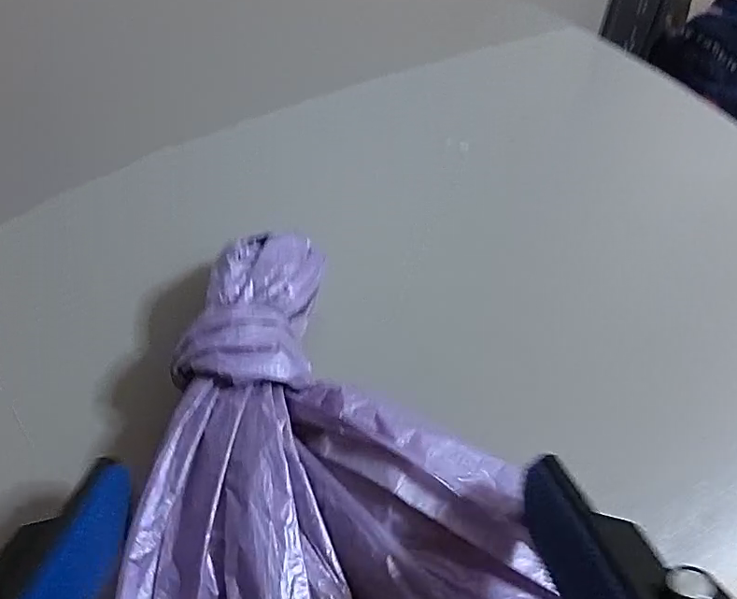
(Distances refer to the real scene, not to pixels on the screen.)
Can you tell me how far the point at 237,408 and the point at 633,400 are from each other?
0.114 metres

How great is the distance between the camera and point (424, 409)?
0.147m

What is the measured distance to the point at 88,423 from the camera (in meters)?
0.133

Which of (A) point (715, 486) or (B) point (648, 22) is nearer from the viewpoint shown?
(A) point (715, 486)

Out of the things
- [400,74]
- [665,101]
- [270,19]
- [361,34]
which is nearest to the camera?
[270,19]

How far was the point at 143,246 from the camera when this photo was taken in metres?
0.175

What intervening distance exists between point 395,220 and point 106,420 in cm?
11.4

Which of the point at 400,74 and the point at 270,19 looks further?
the point at 400,74

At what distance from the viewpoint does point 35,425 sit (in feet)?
0.425

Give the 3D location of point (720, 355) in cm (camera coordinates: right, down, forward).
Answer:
(12.3, 1.8, 17.3)

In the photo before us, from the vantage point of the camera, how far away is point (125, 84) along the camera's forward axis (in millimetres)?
179

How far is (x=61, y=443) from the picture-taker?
0.419 feet

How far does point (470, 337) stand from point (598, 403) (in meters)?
0.042

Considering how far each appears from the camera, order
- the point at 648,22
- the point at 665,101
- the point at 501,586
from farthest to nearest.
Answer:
the point at 648,22 → the point at 665,101 → the point at 501,586

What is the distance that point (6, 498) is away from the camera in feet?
0.379

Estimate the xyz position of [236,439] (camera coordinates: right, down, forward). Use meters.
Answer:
(-0.026, 0.028, 0.112)

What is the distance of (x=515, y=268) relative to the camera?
0.187m

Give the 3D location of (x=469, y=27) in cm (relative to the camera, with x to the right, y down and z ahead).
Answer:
(5.6, -14.7, 28.6)

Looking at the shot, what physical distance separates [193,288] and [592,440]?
4.82 inches

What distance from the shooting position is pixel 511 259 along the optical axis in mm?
190

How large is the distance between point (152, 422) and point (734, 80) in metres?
0.495

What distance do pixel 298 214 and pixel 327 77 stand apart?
0.289ft

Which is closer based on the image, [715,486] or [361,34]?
[715,486]
